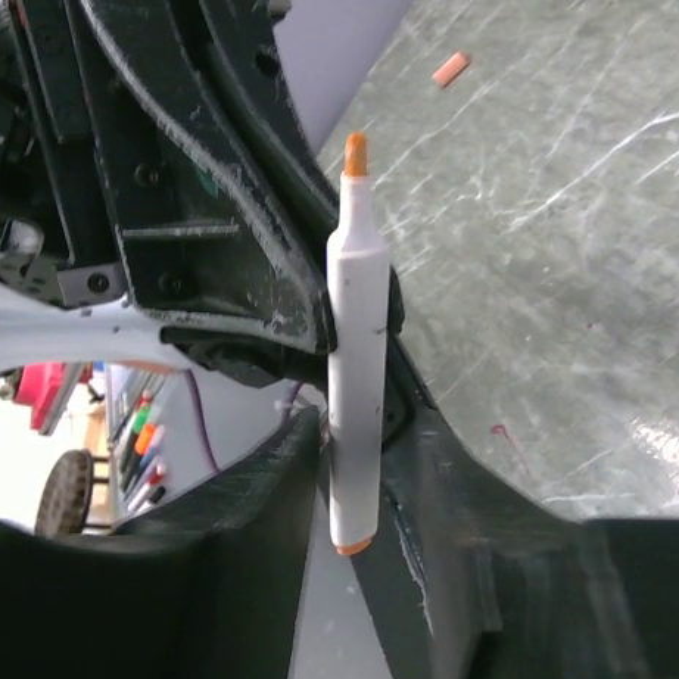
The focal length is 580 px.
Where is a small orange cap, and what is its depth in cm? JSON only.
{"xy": [449, 69], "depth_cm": 48.1}
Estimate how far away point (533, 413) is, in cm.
34.2
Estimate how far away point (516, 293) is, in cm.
37.4
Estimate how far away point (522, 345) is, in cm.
36.0
